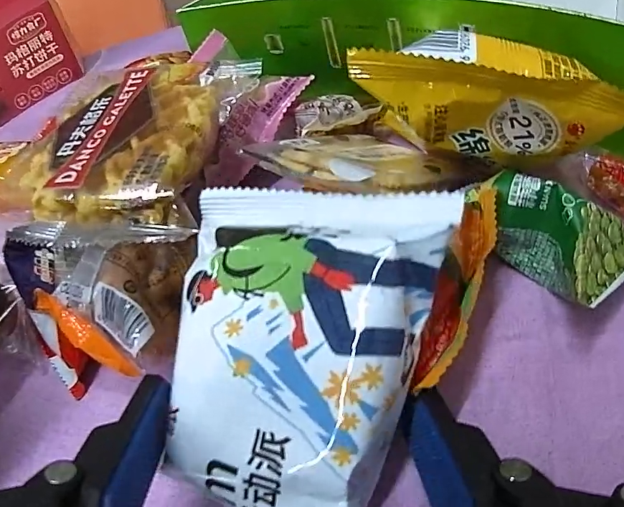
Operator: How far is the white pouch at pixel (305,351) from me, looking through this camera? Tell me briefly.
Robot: Looks like 95mm.
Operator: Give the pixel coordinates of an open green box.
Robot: (447,16)
